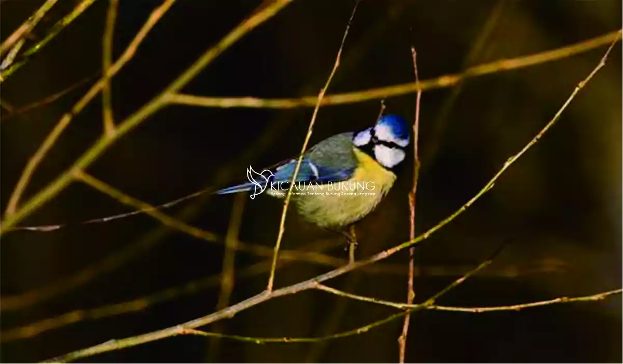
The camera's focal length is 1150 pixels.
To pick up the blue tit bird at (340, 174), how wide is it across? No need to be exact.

0.05 metres

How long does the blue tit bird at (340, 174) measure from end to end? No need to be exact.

0.10 metres

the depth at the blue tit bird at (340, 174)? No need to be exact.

0.61 metres

